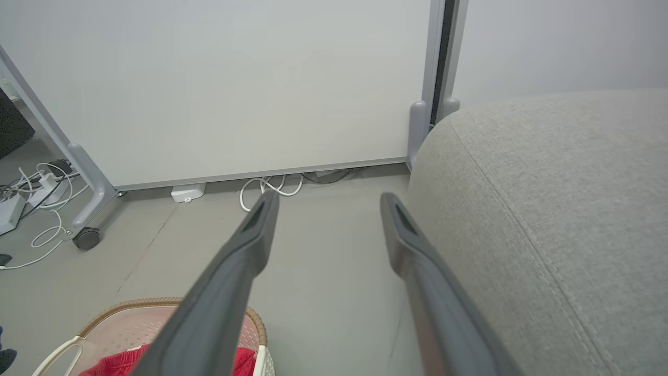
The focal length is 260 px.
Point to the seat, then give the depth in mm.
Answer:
[547,209], 192 mm

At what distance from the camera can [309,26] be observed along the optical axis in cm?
52.4

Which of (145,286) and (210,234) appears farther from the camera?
(210,234)

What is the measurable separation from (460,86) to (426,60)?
114mm

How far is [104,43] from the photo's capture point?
1.746 ft

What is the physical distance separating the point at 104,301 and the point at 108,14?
0.630 m

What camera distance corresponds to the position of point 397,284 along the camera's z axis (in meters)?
0.524

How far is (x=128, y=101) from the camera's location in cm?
61.8

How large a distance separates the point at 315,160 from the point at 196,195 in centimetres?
41.5

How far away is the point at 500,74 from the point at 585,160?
0.479m

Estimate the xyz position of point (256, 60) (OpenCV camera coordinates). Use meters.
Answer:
(-0.167, -0.280, 0.565)

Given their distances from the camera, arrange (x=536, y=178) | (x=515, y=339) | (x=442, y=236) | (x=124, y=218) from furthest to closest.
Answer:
1. (x=124, y=218)
2. (x=442, y=236)
3. (x=536, y=178)
4. (x=515, y=339)

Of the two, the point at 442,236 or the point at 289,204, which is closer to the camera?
the point at 442,236

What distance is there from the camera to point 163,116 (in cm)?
64.7

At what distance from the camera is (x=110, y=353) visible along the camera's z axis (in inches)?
15.00

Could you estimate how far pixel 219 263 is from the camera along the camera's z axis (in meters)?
0.072

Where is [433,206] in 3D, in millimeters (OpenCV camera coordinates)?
(129, 26, 318)

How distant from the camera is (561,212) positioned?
0.186 m
